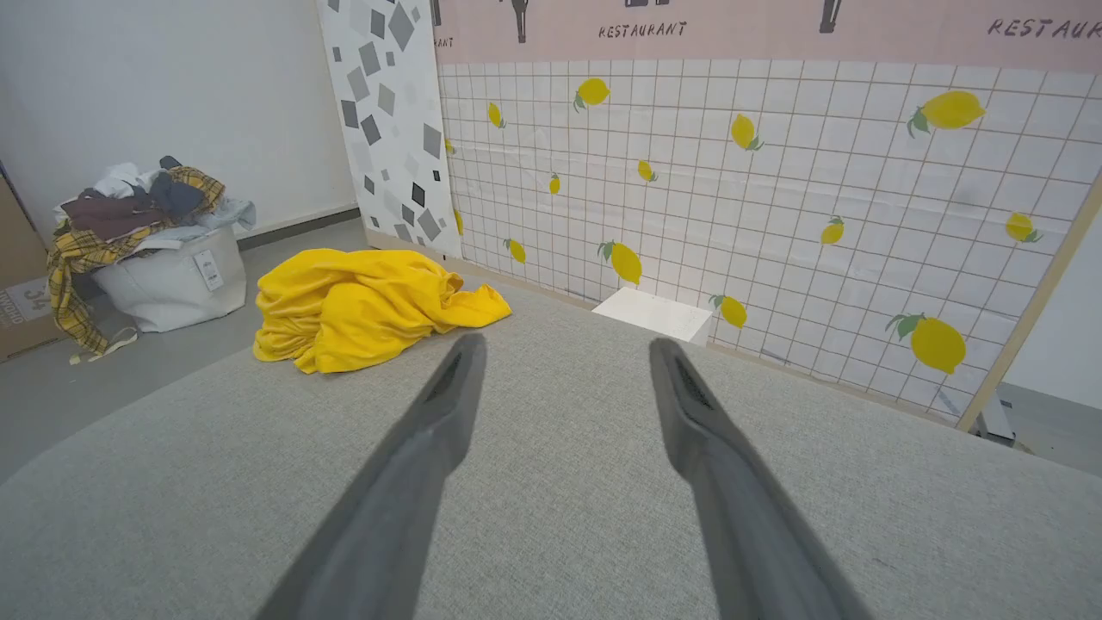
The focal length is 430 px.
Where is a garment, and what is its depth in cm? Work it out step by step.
Pixel: (349, 304)
Opposite edges: (261, 311), (510, 311)
Apparent span = 510 − 261 = 249 px
True span ≈ 24.3 cm
Distance from the camera = focal length × true span / apparent span = 430 × 24.3 / 249 = 42.0 cm
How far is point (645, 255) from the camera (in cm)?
96.8
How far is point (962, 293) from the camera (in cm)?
65.2
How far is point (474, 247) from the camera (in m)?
1.301
